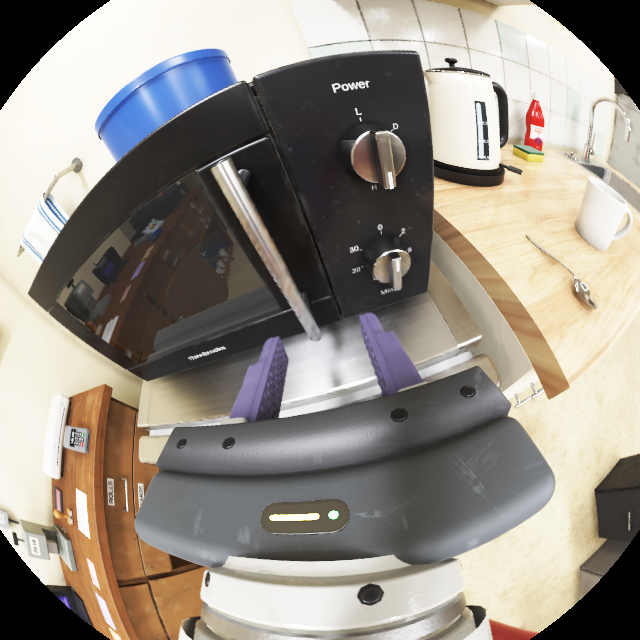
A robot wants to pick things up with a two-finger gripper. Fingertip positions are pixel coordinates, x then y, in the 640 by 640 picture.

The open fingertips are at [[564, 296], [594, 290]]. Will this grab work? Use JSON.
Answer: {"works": true}

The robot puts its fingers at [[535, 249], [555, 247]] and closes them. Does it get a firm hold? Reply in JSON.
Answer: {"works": false, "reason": "slips"}

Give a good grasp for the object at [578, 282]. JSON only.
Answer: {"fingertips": [[554, 279], [596, 291]]}

